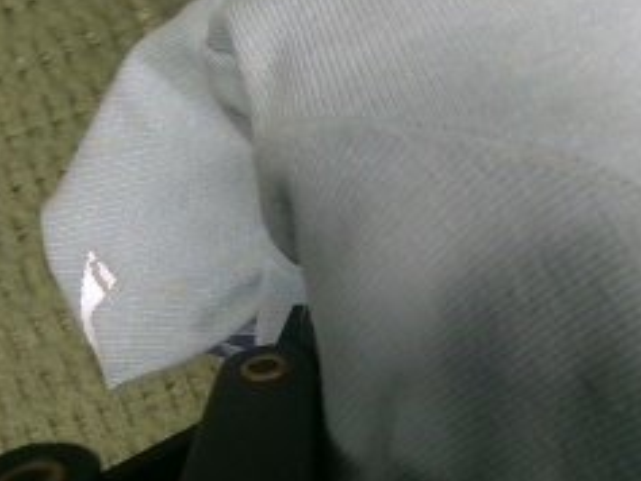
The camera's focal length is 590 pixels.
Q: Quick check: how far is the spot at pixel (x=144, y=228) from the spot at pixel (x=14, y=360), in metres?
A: 0.249 metres
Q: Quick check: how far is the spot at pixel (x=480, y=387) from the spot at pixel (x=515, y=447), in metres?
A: 0.007 metres
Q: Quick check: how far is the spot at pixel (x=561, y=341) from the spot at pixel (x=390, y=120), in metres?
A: 0.034 metres
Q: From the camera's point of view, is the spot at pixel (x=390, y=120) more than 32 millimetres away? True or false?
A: True
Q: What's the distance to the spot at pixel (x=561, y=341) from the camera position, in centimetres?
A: 5.9 centimetres
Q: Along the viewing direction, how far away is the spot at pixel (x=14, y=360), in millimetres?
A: 328 millimetres
